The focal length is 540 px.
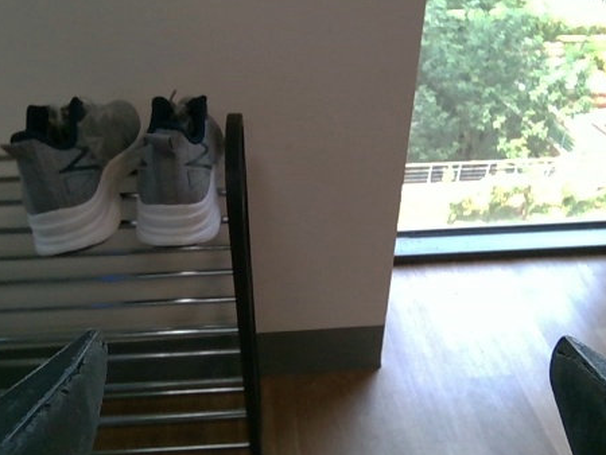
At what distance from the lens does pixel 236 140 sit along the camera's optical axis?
0.545 metres

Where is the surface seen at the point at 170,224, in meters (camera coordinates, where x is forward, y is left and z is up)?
(0.494, 0.123, 0.003)

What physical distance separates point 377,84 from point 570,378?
56.3 cm

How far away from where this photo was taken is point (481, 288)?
1.223 metres

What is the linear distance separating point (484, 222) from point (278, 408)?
77.4 centimetres

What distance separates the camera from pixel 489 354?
1058 millimetres

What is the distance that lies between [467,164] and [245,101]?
2.761 feet

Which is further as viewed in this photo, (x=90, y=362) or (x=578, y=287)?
(x=578, y=287)

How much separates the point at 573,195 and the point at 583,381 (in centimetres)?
146.9

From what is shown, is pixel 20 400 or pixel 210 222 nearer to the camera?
pixel 20 400

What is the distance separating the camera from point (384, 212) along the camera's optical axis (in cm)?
71.6

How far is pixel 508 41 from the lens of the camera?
115.2cm

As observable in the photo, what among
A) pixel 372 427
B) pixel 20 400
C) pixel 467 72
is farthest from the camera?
pixel 467 72

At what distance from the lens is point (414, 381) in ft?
3.261

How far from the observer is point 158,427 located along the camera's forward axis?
858 mm

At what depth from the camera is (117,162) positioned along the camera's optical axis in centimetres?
50.2

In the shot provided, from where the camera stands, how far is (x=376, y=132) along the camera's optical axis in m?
0.655

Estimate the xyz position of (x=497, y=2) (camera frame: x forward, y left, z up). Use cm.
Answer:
(110.3, -39.6, 46.1)

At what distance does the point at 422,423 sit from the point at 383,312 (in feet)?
0.824

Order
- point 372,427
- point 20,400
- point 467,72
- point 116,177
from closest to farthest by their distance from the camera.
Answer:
point 20,400, point 116,177, point 372,427, point 467,72

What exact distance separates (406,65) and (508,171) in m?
0.819

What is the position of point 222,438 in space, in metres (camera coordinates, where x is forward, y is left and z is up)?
(0.842, 0.127, -0.334)

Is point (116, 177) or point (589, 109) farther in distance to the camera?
point (589, 109)
